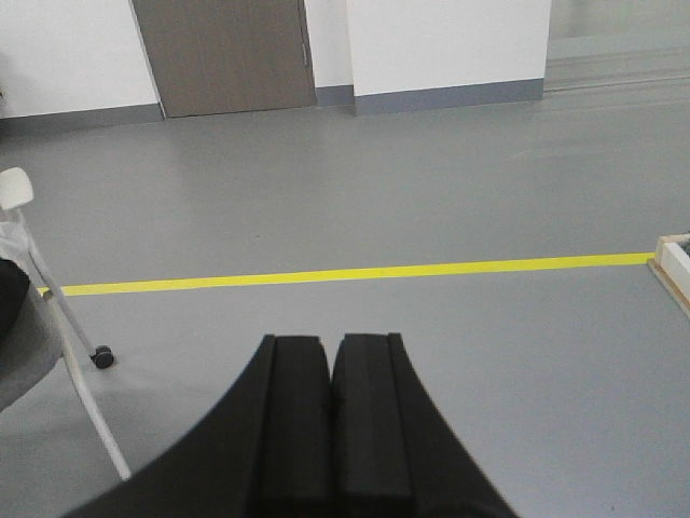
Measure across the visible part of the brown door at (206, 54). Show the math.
Actual size ≈ 91.3 cm
Endpoints: (149, 59), (308, 46)
Apparent size = sqrt((308 - 149)^2 + (59 - 46)^2) = 160 px
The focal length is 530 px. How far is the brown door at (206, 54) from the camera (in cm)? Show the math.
Depth = focal length * actual size / apparent size = 530 * 91.3 / 160 = 302.4 cm
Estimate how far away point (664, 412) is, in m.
1.110
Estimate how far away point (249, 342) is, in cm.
144.4
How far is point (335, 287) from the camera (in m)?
1.607
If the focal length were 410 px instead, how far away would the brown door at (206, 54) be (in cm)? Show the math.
Depth = focal length * actual size / apparent size = 410 * 91.3 / 160 = 234.0 cm
